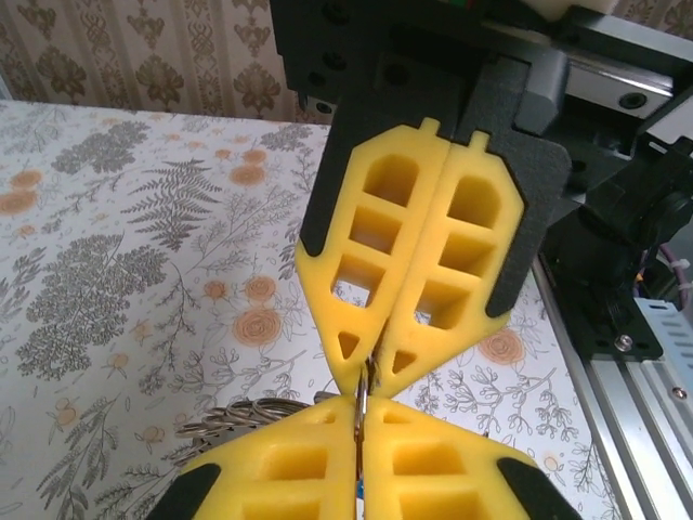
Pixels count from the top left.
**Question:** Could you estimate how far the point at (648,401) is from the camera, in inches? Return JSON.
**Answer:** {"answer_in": 12.8}

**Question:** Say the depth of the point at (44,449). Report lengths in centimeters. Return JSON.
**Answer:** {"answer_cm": 27.0}

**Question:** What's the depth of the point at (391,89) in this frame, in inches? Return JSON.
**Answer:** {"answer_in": 3.7}

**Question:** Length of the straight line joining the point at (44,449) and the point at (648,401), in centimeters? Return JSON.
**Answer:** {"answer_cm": 43.3}

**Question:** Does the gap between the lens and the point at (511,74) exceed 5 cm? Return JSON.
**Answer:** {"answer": true}

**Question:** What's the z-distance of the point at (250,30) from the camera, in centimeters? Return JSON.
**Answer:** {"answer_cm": 55.8}

